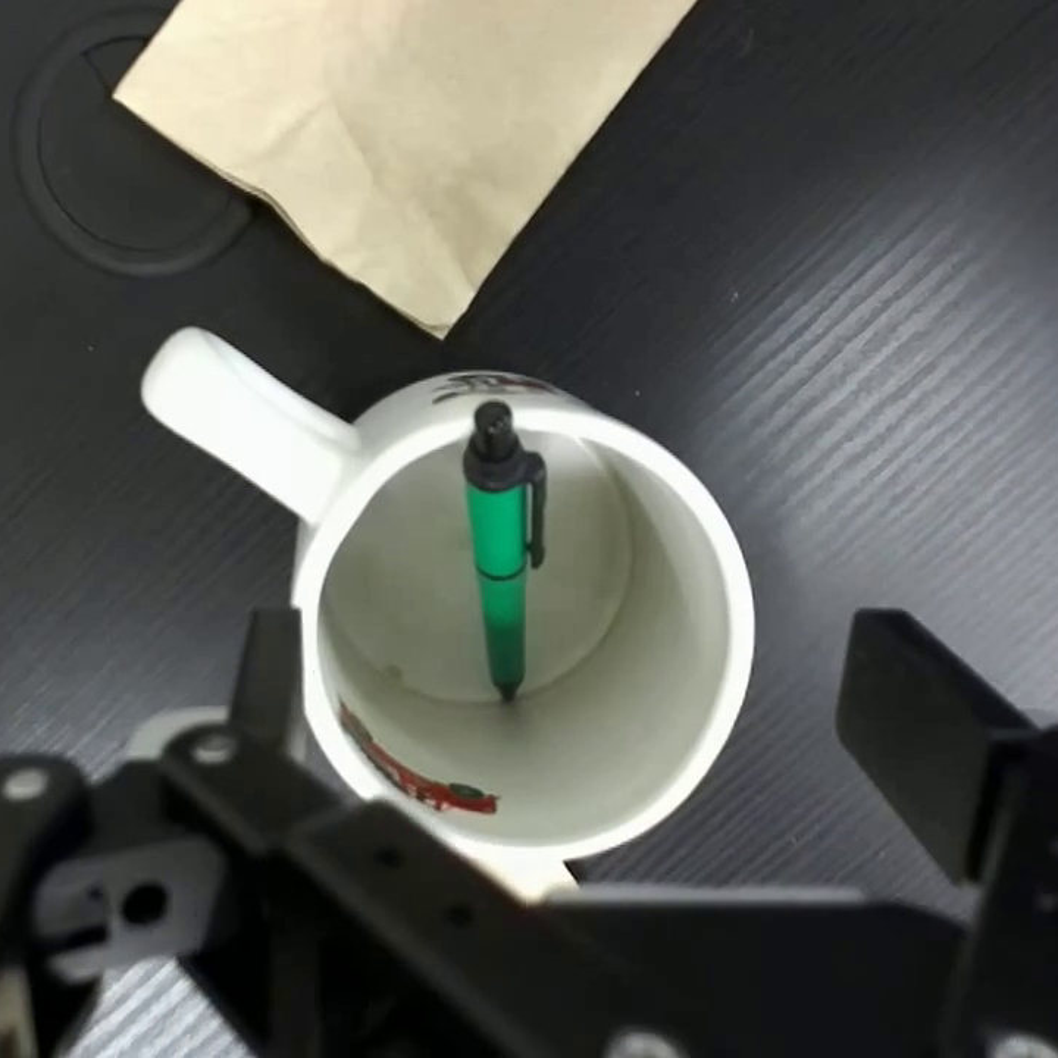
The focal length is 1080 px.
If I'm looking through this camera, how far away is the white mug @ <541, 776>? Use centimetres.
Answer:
24.4cm.
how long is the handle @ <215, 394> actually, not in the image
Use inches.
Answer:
1.8in.
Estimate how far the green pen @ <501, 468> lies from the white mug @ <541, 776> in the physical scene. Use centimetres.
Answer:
8.6cm.
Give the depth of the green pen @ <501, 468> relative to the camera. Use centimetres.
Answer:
19.2cm.
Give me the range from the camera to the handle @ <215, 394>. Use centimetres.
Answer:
21.1cm.
